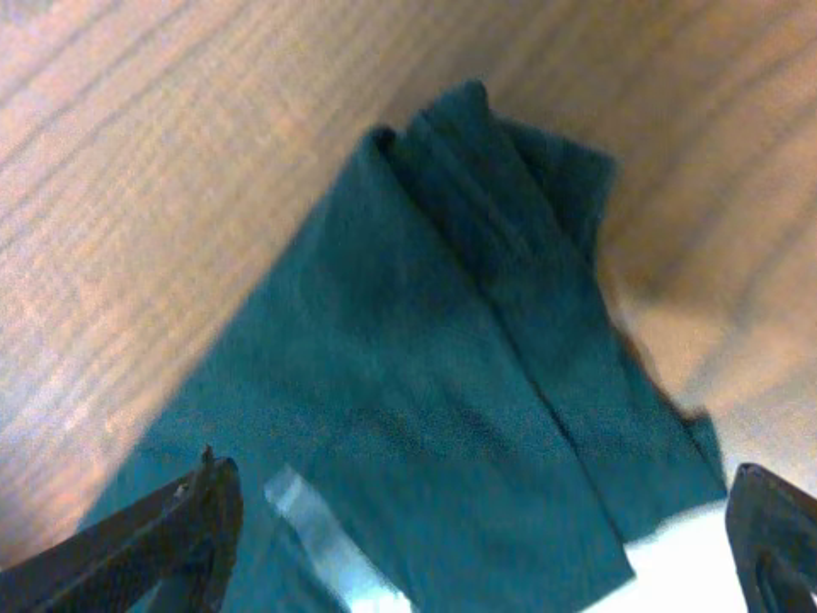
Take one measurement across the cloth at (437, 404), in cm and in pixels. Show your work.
Real size ≈ 14.0 cm
Endpoints: (264, 276), (625, 544)
Size in pixels = √((625 − 264)² + (544 − 276)²) = 450 px
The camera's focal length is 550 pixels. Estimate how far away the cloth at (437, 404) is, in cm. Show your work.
Depth = focal length × real size / size in pixels = 550 × 14.0 / 450 = 17.1 cm
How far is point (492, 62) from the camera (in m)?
0.164
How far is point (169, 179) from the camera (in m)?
0.196
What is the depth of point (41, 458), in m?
0.220
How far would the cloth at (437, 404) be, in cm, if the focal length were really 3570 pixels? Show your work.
Depth = focal length × real size / size in pixels = 3570 × 14.0 / 450 = 111.1 cm
